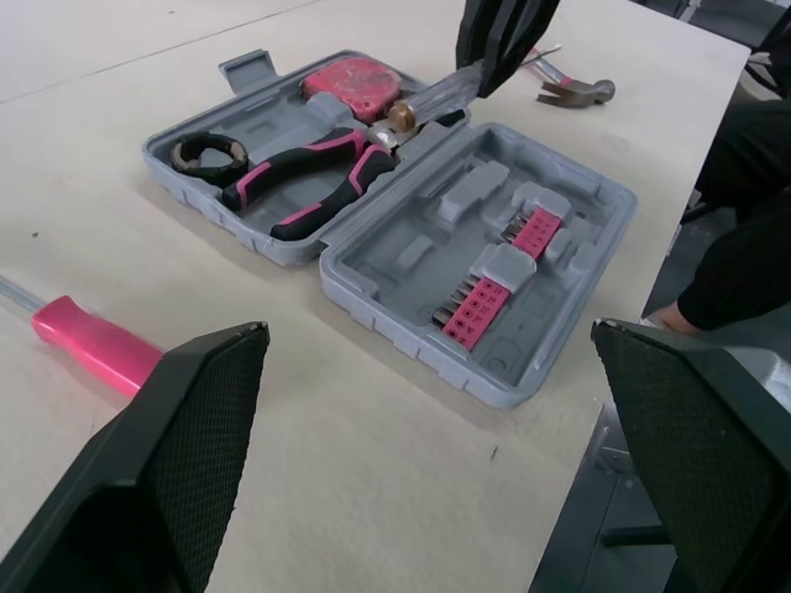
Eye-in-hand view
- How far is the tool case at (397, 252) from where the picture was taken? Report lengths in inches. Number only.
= 10
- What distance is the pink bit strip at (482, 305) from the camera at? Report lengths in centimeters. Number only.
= 24
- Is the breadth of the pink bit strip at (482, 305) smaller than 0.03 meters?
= Yes
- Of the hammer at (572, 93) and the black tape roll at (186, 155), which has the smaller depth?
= black tape roll
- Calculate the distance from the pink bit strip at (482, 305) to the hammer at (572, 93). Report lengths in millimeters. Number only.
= 290
